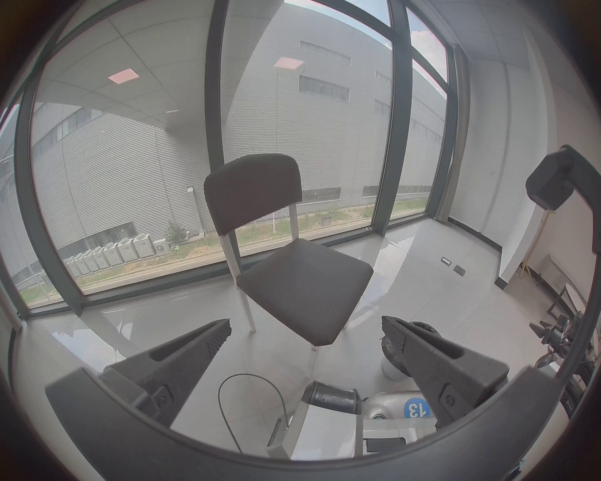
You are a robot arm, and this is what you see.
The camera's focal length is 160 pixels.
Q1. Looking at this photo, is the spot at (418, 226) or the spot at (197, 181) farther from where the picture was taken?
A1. The spot at (418, 226).

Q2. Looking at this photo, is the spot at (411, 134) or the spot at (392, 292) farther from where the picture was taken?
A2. The spot at (411, 134).

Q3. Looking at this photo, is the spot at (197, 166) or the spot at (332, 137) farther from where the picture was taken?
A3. The spot at (332, 137).

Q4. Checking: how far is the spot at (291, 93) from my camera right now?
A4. 78 cm.

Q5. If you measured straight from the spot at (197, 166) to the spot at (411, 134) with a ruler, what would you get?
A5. 201 cm.

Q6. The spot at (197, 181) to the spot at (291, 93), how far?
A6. 77 cm.

